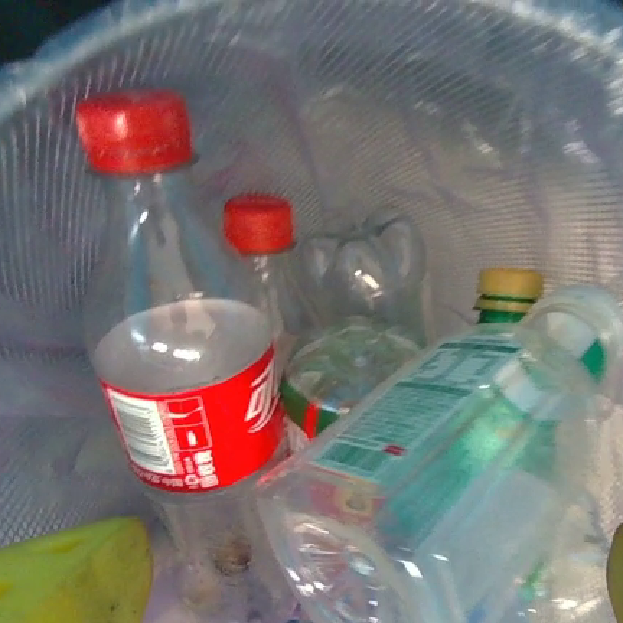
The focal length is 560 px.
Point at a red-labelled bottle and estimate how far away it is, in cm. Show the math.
Pixel: (176, 325)
Opposite edges: (103, 386), (272, 337)
Apparent span = √((272 − 103)² + (386 − 337)²) = 176 px
Physical span ≈ 5.8 cm
Distance from the camera = focal length × physical span / apparent span = 560 × 5.8 / 176 = 18.5 cm
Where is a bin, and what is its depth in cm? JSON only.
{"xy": [551, 140], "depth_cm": 21.9}
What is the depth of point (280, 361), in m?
0.222
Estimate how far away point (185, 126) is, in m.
0.161
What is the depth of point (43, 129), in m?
0.154
